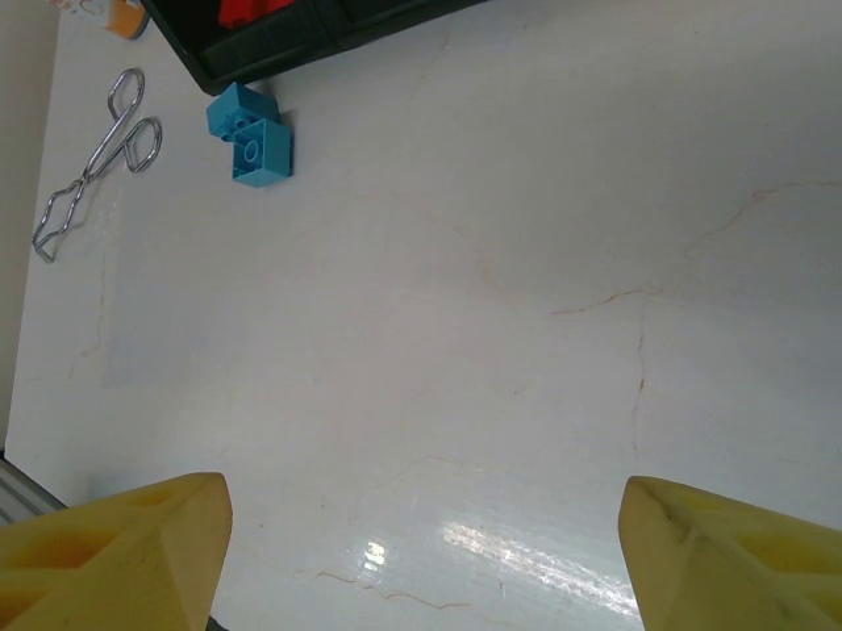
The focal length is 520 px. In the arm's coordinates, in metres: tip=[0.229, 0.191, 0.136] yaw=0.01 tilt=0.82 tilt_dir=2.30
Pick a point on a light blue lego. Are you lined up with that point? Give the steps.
Light blue lego: at (253, 142)
Going straight down, the gripper lands at: (616, 437)
Offset right in the picture ≈ -0.201 m
Offset up in the picture ≈ 0.163 m
Picture right, in the arm's axes = (cos(yaw), sin(yaw)) = (cos(0.01), sin(0.01)) = (1.000, 0.010)
Picture up, in the arm's axes = (-sin(yaw), cos(yaw)) = (-0.010, 1.000)
Move = offset right × picture right + offset up × picture up = -0.201 × (1.000, 0.010) + 0.163 × (-0.010, 1.000) = (-0.203, 0.161) m
New position = tip + move = (0.229, 0.191) + (-0.203, 0.161) = (0.026, 0.352) m
Distance to move = √((-0.203)² + 0.161²) = 0.259 m
Lined up (within 0.02 m)? 0.259 ≥ 0.02, so no
